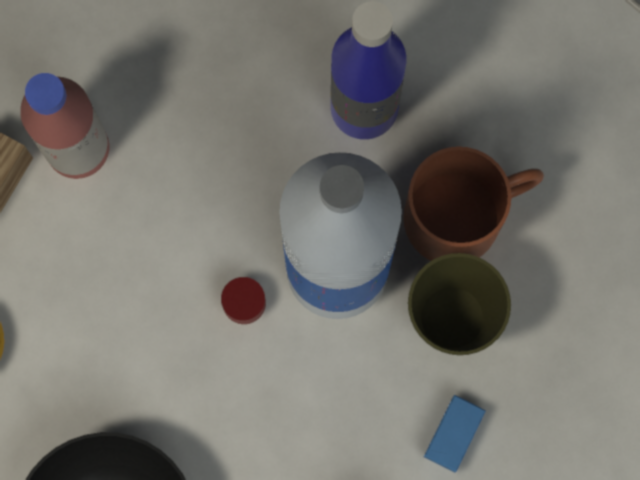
1. i need the depth for the bottle at (367, 74)
a. 2.22 meters b. 1.26 meters
b
2. Would you say the mug at (461, 202) sits under 3.2 meters away from the camera?
a. Yes b. No
a
3. depth of the surface at (632, 151)
a. 1.41 meters b. 0.33 meters c. 0.69 meters
a
4. What depth would a depth sensor at the camera report for the cylinder at (243, 300)?
a. 0.43 meters b. 2.43 meters c. 0.76 meters d. 1.36 meters
d
